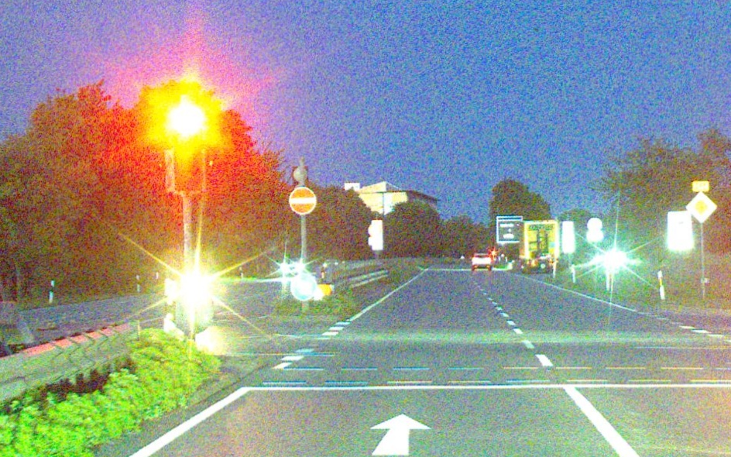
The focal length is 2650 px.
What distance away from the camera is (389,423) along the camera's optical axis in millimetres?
22731

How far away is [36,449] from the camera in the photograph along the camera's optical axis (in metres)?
16.8

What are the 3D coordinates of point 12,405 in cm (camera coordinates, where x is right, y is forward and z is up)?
(-249, 1884, -124)

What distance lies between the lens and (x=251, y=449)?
65.6ft

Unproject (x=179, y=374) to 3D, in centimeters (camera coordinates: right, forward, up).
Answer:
(-174, 2483, -135)

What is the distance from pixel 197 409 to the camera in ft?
81.6

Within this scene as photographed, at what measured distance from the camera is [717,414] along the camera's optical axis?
79.0 feet

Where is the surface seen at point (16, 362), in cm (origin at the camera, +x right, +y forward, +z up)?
(-247, 1892, -94)

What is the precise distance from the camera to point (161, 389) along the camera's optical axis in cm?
2280

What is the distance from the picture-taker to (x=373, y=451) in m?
19.9

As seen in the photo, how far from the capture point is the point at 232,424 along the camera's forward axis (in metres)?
22.8

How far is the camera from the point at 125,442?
67.2 feet
